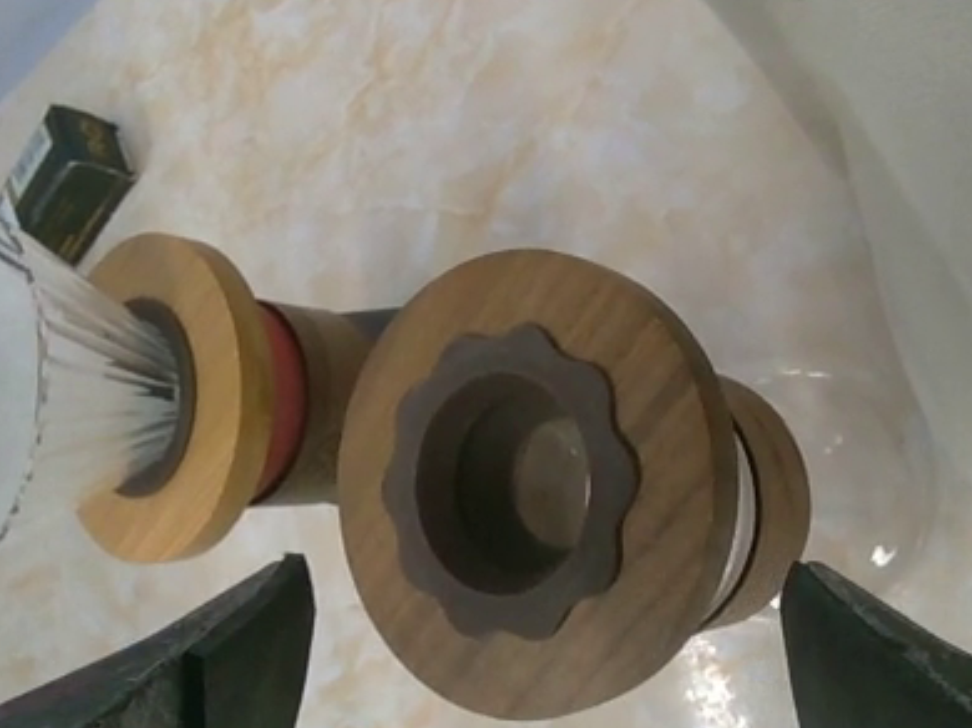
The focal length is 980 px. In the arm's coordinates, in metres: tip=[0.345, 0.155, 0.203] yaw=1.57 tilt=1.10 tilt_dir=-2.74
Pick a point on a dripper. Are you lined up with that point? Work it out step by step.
Dripper: at (150, 417)
Where the gripper would land if lowered vertically: (685, 574)
Error right in the image ≈ -0.160 m
Error up in the image ≈ 0.039 m
Image right, in the arm's axes = (cos(yaw), sin(yaw)) = (cos(1.57), sin(1.57)) = (0.001, 1.000)
Image up, in the arm's axes = (-sin(yaw), cos(yaw)) = (-1.000, 0.001)
Move = error right × image right + error up × image up = -0.160 × (0.001, 1.000) + 0.039 × (-1.000, 0.001) = (-0.039, -0.160) m
New position = tip + move = (0.345, 0.155) + (-0.039, -0.160) = (0.306, -0.005) m
Distance to move = √((-0.039)² + (-0.160)²) = 0.165 m
Lined up (within 0.02 m)? 0.165 ≥ 0.02, so no
